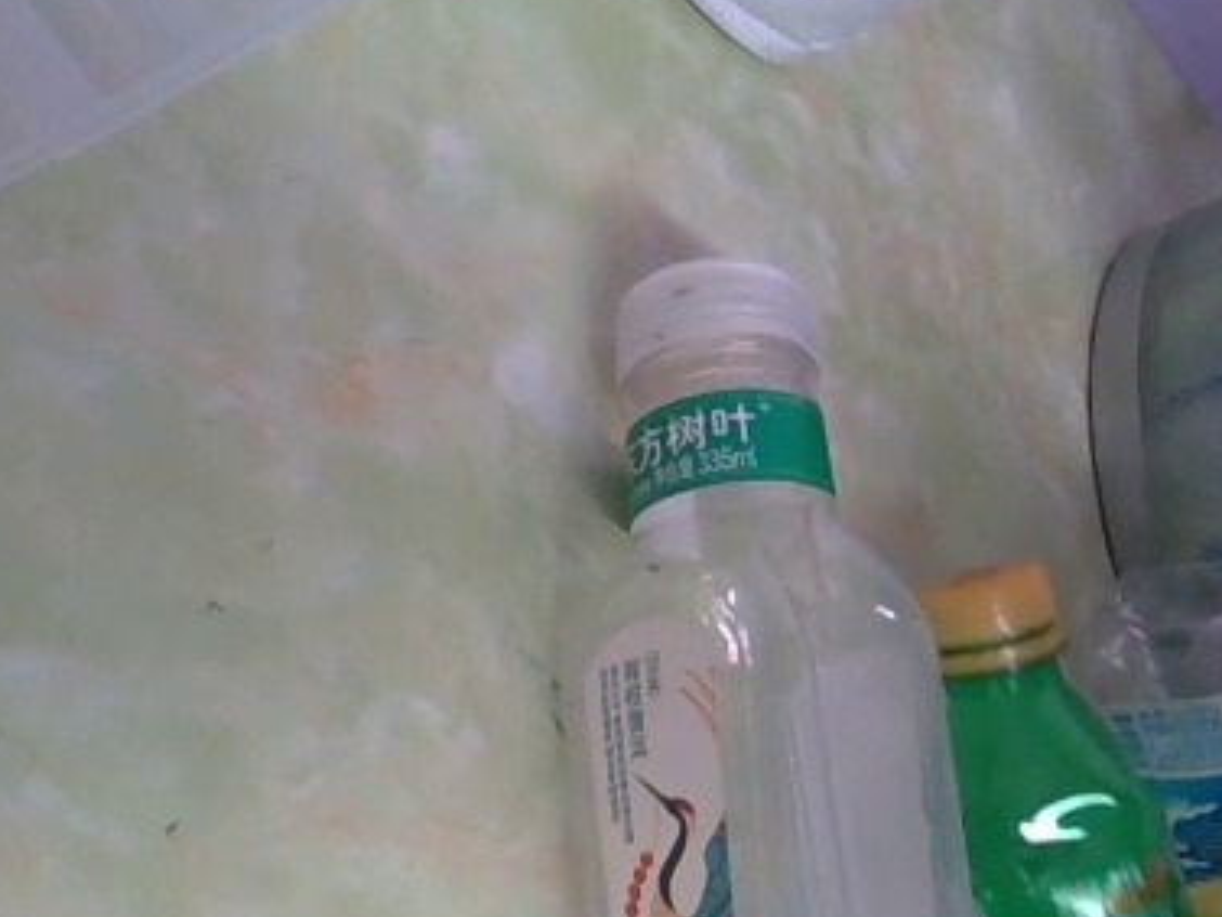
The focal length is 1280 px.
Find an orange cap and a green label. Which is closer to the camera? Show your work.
Orange cap: at (996, 619), depth ≈ 27.0 cm
Green label: at (742, 434), depth ≈ 23.8 cm
Comparison: 23.8 < 27.0
Answer: green label
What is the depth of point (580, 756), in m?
0.25
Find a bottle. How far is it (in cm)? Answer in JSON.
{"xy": [758, 726], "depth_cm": 21.4}
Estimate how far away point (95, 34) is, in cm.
18.7
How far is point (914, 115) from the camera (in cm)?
37.4
